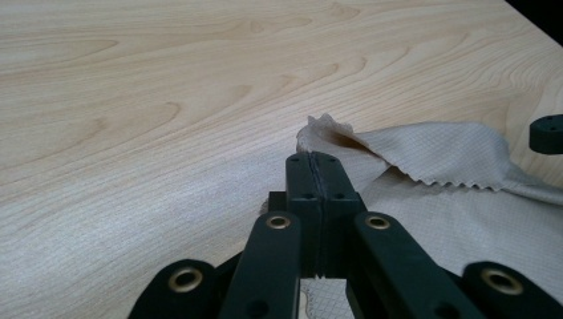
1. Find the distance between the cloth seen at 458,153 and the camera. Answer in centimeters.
19.5
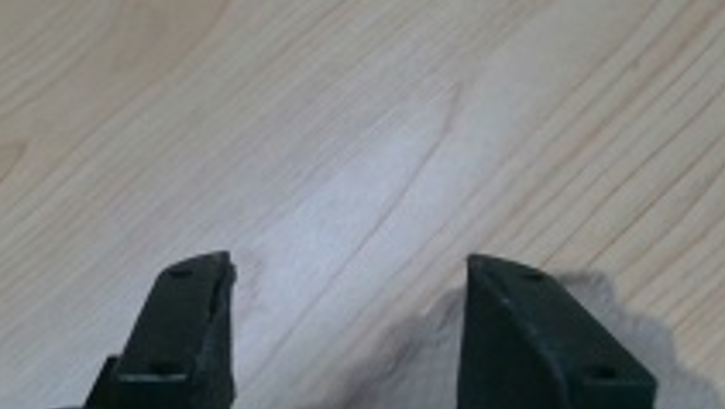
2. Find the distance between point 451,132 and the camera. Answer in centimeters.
17.8
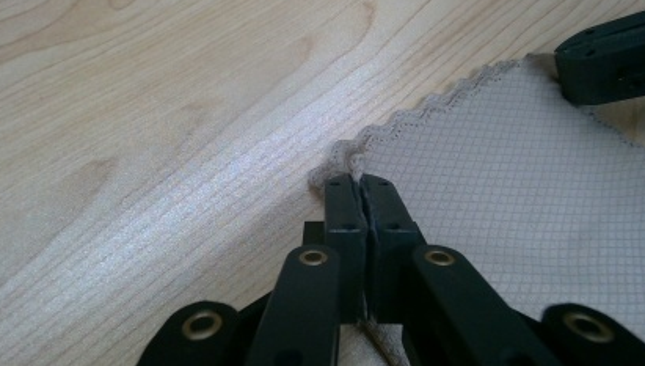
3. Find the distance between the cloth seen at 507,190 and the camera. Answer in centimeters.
10.6
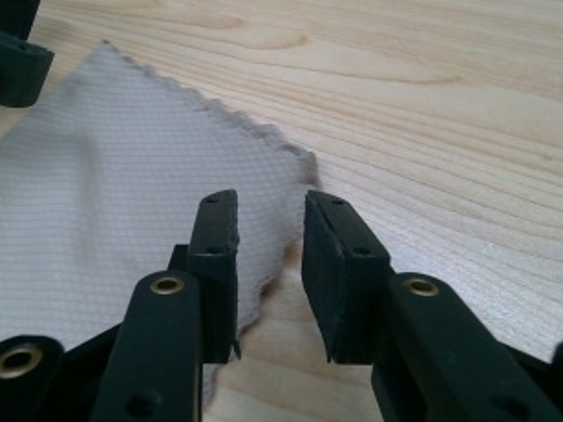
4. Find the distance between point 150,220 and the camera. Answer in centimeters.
14.2
